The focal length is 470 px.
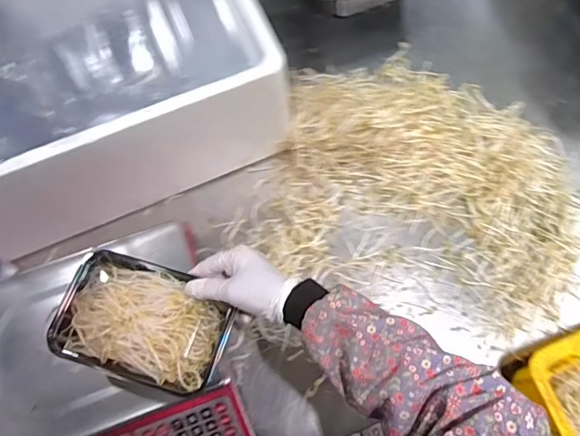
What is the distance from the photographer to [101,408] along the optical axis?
1.842 ft

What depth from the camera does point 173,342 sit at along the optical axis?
1.664 feet

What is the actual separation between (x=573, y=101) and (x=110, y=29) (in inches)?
29.44

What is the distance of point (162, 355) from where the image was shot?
1.651 ft

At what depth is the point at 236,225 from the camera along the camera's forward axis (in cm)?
73.3

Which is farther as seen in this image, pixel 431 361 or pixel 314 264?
pixel 314 264

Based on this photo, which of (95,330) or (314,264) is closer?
(95,330)

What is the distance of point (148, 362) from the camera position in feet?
1.670

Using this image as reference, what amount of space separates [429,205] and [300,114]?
24.4 cm

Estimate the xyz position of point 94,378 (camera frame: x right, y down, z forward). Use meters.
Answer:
(-0.229, 0.189, 0.571)

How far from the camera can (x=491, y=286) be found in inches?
26.36

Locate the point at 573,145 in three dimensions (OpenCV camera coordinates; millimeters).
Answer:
(473, -121, 762)

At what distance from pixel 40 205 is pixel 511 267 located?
0.668 m

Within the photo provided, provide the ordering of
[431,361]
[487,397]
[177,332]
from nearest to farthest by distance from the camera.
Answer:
[487,397] < [431,361] < [177,332]

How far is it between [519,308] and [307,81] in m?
0.491

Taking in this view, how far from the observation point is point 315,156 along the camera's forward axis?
2.432 feet

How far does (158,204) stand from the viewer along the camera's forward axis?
0.752m

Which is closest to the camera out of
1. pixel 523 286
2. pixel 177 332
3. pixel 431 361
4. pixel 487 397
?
pixel 487 397

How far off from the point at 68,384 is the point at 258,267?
0.906 feet

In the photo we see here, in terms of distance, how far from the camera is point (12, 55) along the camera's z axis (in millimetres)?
589

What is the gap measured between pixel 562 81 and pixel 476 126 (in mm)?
225

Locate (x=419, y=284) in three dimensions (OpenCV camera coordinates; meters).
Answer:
(0.192, 0.098, 0.681)

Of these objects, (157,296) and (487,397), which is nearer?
(487,397)
